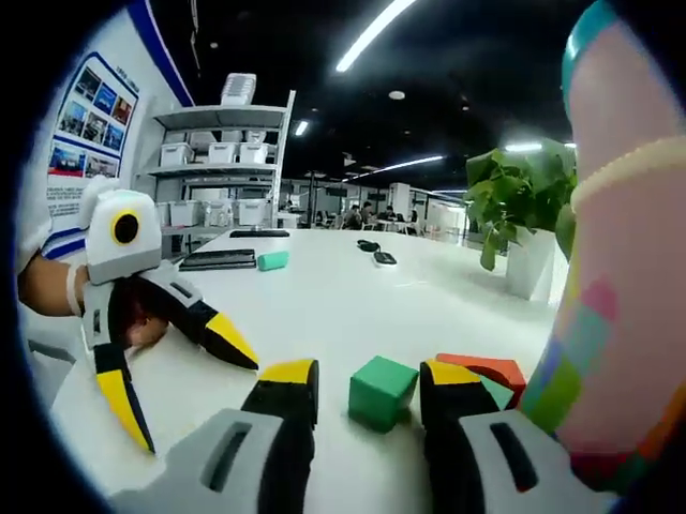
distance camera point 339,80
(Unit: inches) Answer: Looks like 91.2 inches.
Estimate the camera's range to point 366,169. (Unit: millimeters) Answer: 5493 millimeters.
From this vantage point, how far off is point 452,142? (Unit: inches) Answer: Estimated at 150.5 inches.
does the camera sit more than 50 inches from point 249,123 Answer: Yes.
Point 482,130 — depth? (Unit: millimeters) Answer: 3028 millimeters, roughly.
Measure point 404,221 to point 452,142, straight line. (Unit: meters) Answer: About 2.527 meters.
